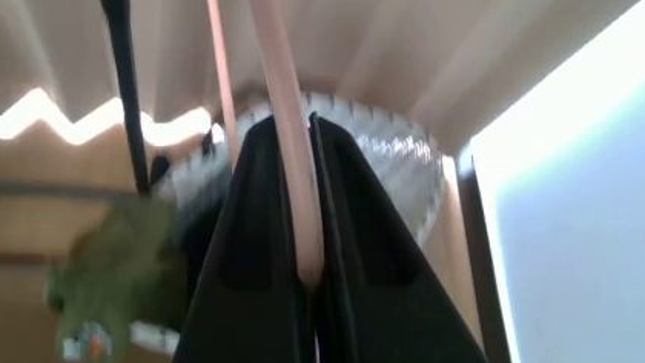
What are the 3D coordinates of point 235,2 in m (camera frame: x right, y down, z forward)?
(-0.141, -0.293, 0.792)

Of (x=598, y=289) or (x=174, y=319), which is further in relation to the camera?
(x=598, y=289)

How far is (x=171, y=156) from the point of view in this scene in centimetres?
110.3

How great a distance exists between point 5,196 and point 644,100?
1.20 m

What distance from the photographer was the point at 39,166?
1.04m

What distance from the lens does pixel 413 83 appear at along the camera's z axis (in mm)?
1059

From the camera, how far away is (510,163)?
3.654ft

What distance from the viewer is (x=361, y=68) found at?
1.01m

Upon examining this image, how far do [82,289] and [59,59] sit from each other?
1.702 feet

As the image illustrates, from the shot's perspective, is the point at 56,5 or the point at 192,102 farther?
the point at 192,102

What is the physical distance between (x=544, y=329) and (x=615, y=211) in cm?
27.8

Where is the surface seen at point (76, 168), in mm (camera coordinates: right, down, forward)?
(-550, -27, 1058)

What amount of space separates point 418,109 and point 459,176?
0.23 m

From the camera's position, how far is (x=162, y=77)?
978 mm

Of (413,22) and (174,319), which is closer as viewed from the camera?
(174,319)

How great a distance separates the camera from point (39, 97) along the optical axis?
1028 mm

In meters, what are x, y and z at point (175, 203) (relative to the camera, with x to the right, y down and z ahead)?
(-0.182, 0.028, 0.606)

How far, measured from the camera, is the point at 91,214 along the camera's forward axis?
1035 millimetres

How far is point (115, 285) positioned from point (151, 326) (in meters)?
0.07

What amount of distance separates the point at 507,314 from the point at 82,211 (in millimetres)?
932

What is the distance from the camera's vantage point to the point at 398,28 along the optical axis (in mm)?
900
